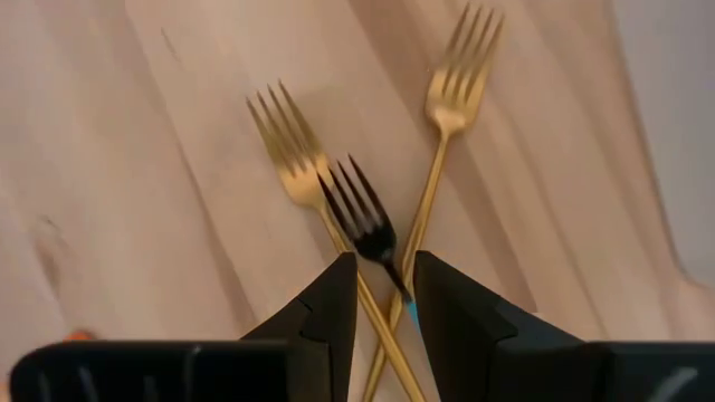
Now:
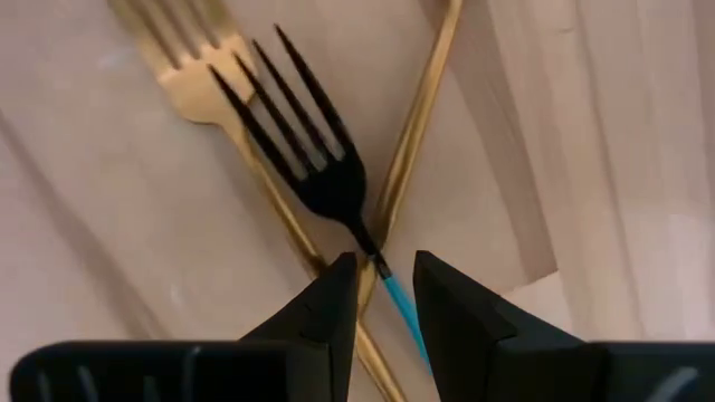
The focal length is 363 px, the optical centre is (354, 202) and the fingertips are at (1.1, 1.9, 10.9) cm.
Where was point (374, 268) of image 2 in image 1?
[401, 298]
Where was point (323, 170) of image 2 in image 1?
[371, 233]
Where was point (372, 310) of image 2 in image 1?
[401, 330]
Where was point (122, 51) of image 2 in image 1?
[267, 167]
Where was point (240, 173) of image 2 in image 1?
[323, 235]
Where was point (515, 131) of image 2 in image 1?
[491, 211]
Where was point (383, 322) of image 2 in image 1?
[409, 339]
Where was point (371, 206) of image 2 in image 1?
[399, 255]
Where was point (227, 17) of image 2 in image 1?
[319, 148]
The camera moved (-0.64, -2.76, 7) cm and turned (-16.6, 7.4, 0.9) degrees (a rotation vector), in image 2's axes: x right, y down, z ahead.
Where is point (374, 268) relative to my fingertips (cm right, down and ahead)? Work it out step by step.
Match in image 1: (401, 298)
Lens distortion: small
With the camera's turn undone = (401, 298) rotated by (16.6, -7.4, -0.9) degrees = (353, 190)
Shift in y = 190 - 268 = -78 px
Pixels from centre = 190 - 202 = -12 px
Depth = (focal length · move down - pixels from centre · move ahead) / shift = (363 · (-2.76) - (-12) · 7) / (-78) = (-1001.88 - (-84)) / (-78) = -917.88 / (-78) = 11.8 cm
Right of the camera = (x - centre x) · depth / focal length = (374 - 354) · 11.8 / 363 = 0.7 cm
Down from the camera = (y - centre y) · depth / focal length = (268 - 202) · 11.8 / 363 = 2.1 cm
From the fingertips = (right, down, depth) - fingertips = (0.7, 2.1, 11.8) - (1.1, 1.9, 10.9) = (-0.4, 0.2, 0.9) cm
Is that point where the fingertips would close? maybe
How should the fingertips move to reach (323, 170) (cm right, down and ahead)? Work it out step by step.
Match in image 1: (371, 233)
Lens distortion: small
With the camera's turn undone = (371, 233) rotated by (16.6, -7.4, -0.9) degrees = (323, 127)
Shift in y = 127 - 170 = -43 px
Pixels from centre = 127 - 202 = -75 px
Depth = (focal length · move down - pixels from centre · move ahead) / shift = (363 · (-2.76) - (-75) · 7) / (-43) = (-1001.88 - (-525)) / (-43) = -476.88 / (-43) = 11.1 cm
Right of the camera = (x - centre x) · depth / focal length = (323 - 354) · 11.1 / 363 = -0.9 cm
Down from the camera = (y - centre y) · depth / focal length = (170 - 202) · 11.1 / 363 = -1.0 cm
From the fingertips = (right, down, depth) - fingertips = (-0.9, -1.0, 11.1) - (1.1, 1.9, 10.9) = (-2.0, -2.9, 0.2) cm
Is that point where the fingertips would close? no
